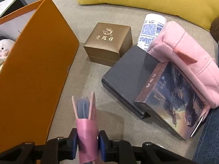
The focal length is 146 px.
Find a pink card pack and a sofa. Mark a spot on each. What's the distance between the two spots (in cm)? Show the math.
Pink card pack: pixel (87, 123), depth ≈ 12.4 cm
Sofa: pixel (89, 77), depth ≈ 23.4 cm
Gap in the image plane ≈ 5.6 cm
Depth gap = 23.4 - 12.4 = 11.0 cm
Straight-line distance = √(gap in the image plane² + depth gap²) = √(5.6² + 11.0²) = 12.3 cm
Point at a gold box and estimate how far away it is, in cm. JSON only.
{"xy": [108, 43], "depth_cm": 19.3}
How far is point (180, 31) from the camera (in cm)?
10.8
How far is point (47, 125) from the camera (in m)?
0.213
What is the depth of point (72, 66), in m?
0.251
